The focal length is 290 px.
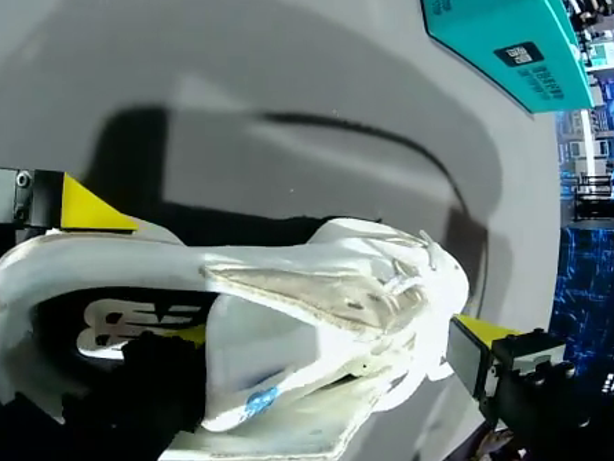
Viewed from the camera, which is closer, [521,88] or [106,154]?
[106,154]

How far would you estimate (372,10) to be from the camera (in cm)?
20.6

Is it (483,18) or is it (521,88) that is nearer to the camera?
(483,18)

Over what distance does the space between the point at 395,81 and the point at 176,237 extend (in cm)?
21.3

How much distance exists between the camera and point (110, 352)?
99 millimetres

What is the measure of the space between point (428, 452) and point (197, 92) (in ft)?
1.60

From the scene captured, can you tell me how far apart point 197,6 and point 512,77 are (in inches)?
15.82

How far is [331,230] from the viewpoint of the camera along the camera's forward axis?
0.18 metres

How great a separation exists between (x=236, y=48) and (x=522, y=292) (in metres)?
0.55

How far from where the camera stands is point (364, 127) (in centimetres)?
20.9

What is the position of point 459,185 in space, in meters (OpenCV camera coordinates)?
(0.161, -0.048, 0.277)

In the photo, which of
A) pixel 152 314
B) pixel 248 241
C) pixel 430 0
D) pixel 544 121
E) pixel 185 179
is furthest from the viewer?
pixel 544 121

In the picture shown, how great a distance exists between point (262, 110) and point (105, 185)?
10.4 cm

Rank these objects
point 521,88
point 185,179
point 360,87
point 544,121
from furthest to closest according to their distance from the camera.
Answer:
point 544,121
point 521,88
point 360,87
point 185,179

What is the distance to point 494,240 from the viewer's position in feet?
1.08

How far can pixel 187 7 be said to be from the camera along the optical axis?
13.5 centimetres

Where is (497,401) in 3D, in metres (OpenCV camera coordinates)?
(0.055, 0.053, 0.063)

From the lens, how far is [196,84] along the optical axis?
14.8cm

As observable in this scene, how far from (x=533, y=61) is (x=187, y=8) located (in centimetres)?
37.8

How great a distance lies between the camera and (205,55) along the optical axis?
0.15 meters

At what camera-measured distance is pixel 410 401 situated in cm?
26.4

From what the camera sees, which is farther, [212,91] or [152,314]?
[212,91]

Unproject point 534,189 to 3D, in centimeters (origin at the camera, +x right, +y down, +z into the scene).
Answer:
(42.4, -7.4, 42.1)
